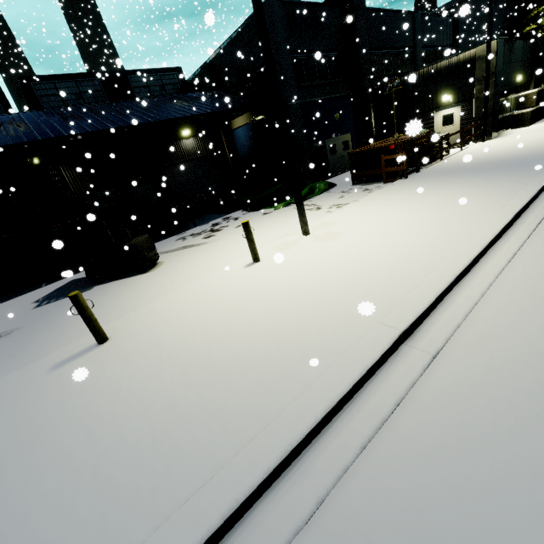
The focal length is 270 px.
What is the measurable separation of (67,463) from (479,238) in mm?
7475

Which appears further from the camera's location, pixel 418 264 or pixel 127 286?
pixel 127 286

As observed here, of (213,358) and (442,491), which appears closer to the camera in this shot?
(442,491)

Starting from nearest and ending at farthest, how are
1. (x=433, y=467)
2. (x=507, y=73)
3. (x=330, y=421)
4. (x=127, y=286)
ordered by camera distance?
(x=433, y=467), (x=330, y=421), (x=127, y=286), (x=507, y=73)

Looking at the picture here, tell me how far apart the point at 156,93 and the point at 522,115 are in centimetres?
2574

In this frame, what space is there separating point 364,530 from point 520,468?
55.5 inches

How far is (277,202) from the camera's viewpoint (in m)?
15.7

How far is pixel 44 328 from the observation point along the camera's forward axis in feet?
24.7

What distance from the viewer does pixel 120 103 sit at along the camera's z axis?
17094mm

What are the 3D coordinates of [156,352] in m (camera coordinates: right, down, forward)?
(-2.01, 1.40, 4.74)

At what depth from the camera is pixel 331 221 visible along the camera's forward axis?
934cm

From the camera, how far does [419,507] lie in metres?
2.21

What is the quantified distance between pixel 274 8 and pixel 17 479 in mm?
20845

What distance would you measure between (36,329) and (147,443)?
687 centimetres

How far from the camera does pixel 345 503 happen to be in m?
2.36

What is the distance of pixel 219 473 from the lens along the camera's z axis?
8.41 ft

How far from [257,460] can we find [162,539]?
91 centimetres

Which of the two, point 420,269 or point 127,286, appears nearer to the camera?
point 420,269

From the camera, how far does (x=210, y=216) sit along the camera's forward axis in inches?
713

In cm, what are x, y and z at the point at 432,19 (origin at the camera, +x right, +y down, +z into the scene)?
(1451, -2291, 2464)

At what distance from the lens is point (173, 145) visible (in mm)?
20031

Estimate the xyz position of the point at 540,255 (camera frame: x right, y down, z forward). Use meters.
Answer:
(4.86, -0.30, 4.93)

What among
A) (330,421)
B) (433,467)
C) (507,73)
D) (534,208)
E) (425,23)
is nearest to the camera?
(433,467)
